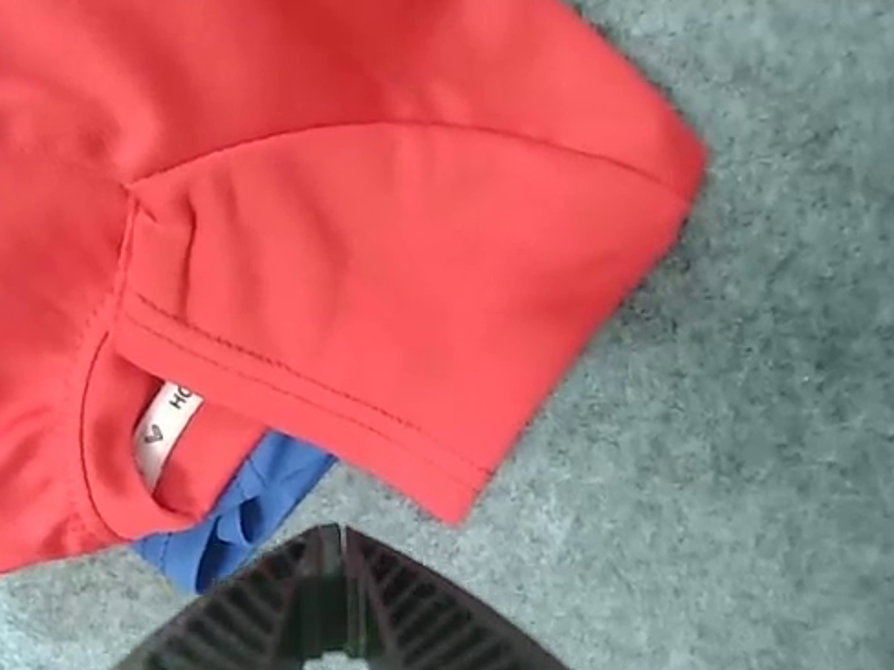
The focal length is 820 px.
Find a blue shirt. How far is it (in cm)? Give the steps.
Location: (239, 517)
Edge pixels: (165, 573), (316, 449)
Span in the image = sqrt((316 - 165)^2 + (573 - 449)^2) = 195 px
Real span ≈ 5.3 cm
Distance from the camera = focal length * real span / span in the image = 820 * 5.3 / 195 = 22.3 cm
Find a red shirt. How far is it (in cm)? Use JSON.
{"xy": [268, 240], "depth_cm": 18.0}
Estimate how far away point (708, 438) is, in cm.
21.6
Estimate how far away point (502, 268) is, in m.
0.201
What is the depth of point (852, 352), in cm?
21.1
